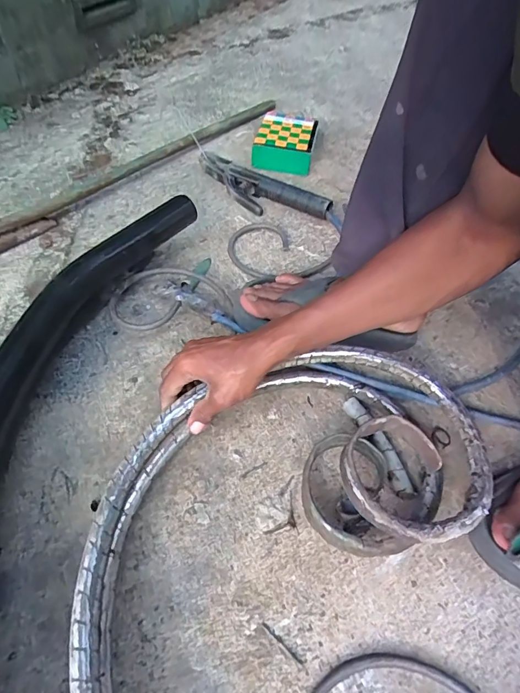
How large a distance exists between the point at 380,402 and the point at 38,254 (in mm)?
545

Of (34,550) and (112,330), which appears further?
(112,330)

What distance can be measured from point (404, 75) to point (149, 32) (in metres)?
1.189

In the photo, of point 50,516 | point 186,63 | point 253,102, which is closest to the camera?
point 50,516

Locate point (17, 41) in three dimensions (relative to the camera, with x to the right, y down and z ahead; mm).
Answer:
(-499, -629, 883)

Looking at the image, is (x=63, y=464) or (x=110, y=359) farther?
(x=110, y=359)

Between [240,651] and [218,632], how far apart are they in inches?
0.94

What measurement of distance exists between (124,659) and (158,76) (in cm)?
123.3

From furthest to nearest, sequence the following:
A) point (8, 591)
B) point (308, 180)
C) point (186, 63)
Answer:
point (186, 63) > point (308, 180) > point (8, 591)

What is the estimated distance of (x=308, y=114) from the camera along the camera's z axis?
103.4cm

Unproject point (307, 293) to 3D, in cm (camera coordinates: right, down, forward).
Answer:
(5.8, -6.4, 52.0)

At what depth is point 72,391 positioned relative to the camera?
0.511 m

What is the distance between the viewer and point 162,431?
1.410 ft

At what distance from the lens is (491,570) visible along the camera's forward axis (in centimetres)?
41.2

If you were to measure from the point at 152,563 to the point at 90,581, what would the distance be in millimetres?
73

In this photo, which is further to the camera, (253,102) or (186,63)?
(186,63)

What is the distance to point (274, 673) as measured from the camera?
35.5 cm

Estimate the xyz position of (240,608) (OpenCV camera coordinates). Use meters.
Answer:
(-0.017, 0.234, 0.383)

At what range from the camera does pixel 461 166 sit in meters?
0.367

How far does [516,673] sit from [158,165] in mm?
882

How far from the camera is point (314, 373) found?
512mm

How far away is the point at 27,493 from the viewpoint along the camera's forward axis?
43.7 cm

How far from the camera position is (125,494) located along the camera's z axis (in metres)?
0.392
